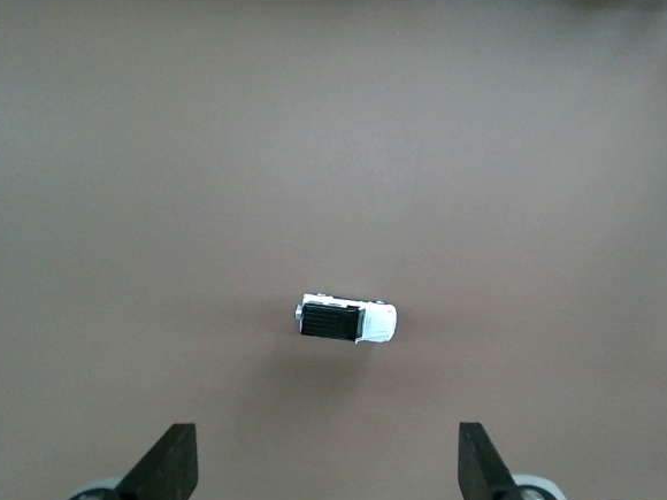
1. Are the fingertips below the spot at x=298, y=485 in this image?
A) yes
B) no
B) no
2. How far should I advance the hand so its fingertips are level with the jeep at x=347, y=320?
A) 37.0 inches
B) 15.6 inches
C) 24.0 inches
B) 15.6 inches
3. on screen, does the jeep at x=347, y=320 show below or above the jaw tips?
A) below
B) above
B) above
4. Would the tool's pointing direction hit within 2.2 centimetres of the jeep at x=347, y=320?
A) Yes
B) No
B) No
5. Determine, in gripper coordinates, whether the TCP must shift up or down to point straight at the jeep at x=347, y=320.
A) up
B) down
B) down
